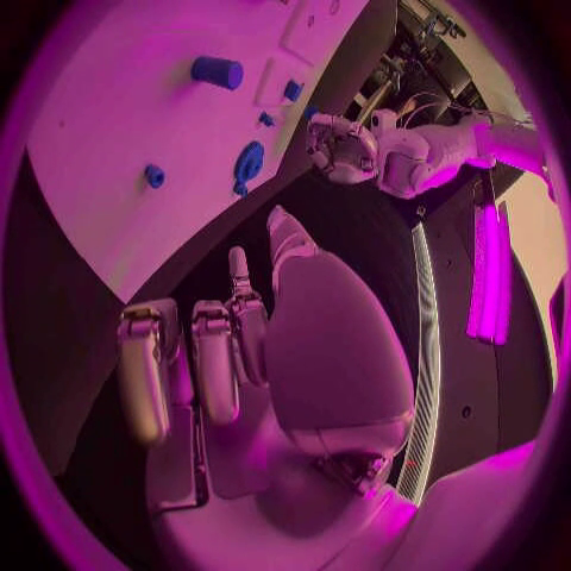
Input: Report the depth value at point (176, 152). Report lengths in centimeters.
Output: About 11.1 cm from the camera.
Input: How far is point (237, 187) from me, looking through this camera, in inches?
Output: Roughly 10.0 in from the viewpoint.
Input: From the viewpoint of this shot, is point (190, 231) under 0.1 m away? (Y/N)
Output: N.
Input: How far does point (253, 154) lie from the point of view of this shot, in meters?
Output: Roughly 0.216 m.
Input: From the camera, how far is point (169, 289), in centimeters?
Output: Its depth is about 27.7 cm.
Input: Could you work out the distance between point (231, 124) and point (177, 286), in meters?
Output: Around 0.261 m, point to point.
